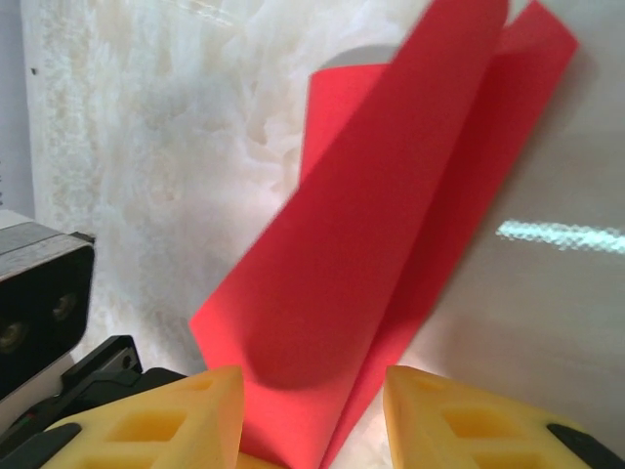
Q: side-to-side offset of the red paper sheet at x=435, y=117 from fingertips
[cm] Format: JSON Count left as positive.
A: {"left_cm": -2.5}
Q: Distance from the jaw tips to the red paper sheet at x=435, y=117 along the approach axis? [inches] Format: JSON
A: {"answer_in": 0.6}
